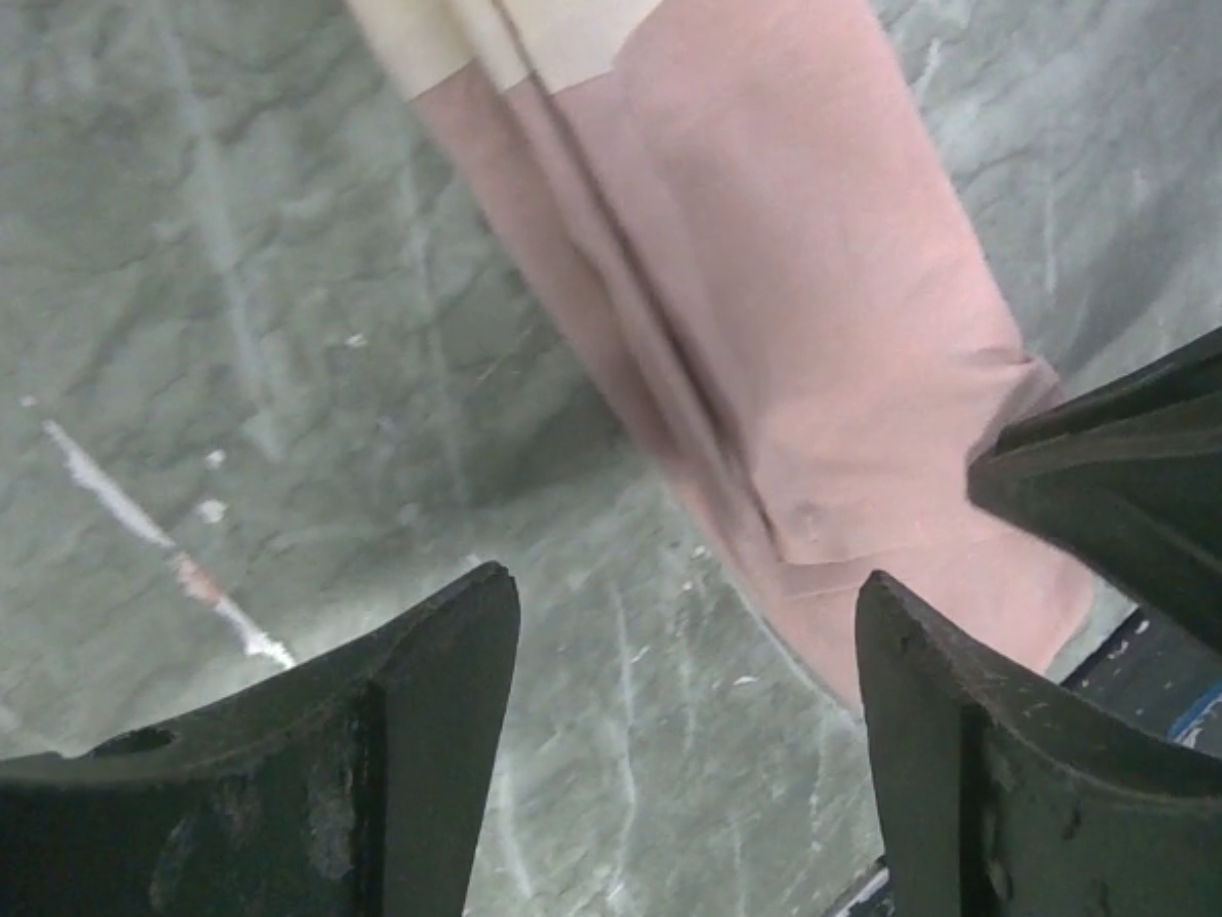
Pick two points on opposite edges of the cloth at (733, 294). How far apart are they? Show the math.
Actual span ≈ 8.2 cm
Opposite edges: (599, 385), (938, 158)
Span in the image = √((938 - 599)² + (385 - 158)²) = 408 px
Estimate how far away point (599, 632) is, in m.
0.189
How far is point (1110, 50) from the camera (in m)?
0.213
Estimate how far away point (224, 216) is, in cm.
13.3
